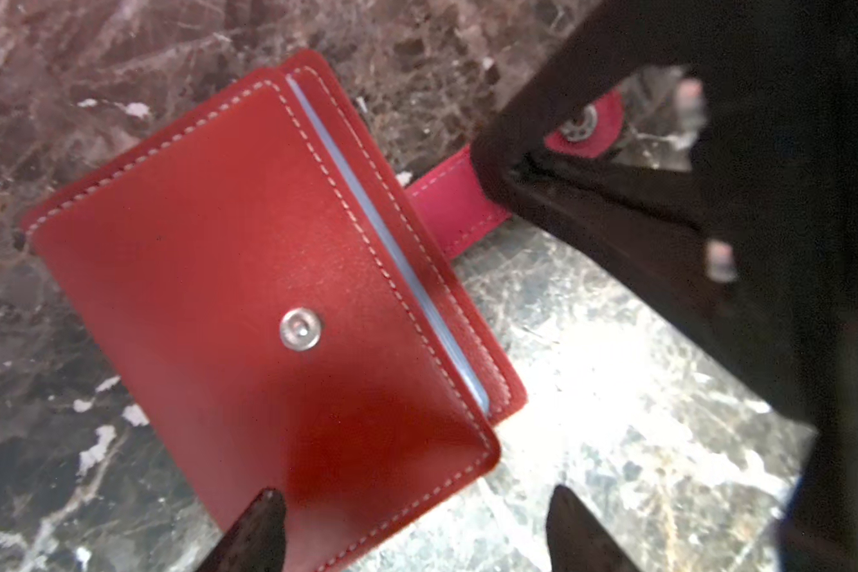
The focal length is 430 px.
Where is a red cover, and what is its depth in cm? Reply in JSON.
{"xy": [220, 230], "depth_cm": 9.8}
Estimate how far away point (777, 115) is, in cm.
4.2
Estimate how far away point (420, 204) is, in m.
0.115
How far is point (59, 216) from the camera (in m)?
0.096
